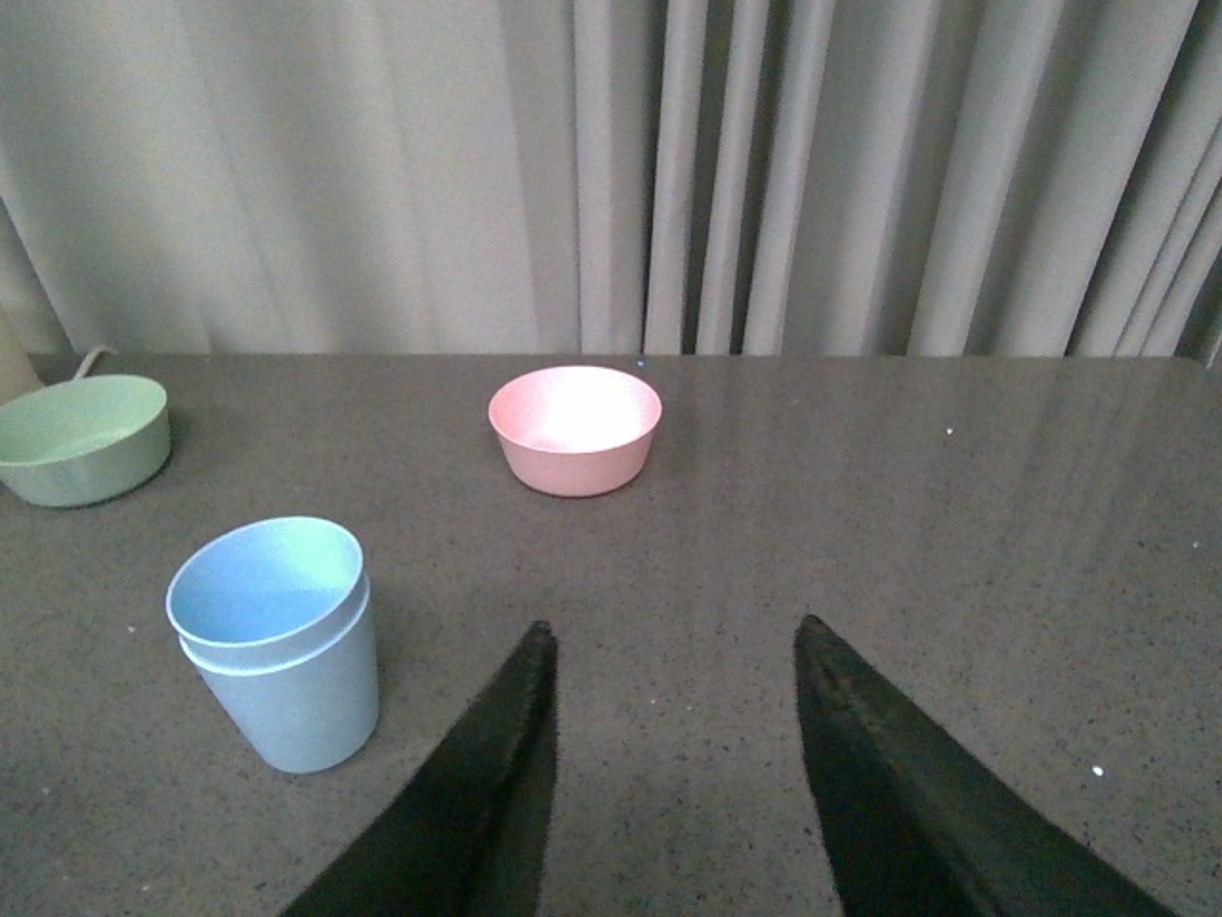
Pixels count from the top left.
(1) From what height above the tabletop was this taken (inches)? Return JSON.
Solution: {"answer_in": 11.7}
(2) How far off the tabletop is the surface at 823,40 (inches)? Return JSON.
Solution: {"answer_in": 10.5}
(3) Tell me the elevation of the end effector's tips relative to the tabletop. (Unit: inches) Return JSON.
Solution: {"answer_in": 8.8}
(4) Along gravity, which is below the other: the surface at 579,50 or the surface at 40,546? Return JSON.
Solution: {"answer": "surface at 40,546"}
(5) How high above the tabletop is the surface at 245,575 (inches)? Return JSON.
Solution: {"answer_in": 2.9}
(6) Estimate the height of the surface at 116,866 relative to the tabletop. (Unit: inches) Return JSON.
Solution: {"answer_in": 0.0}
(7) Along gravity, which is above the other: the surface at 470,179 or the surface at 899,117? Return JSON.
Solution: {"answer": "surface at 899,117"}
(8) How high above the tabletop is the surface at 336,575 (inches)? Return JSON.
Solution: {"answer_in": 2.7}
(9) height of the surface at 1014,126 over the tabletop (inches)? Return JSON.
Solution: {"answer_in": 8.2}
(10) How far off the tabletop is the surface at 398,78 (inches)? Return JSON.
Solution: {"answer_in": 9.5}
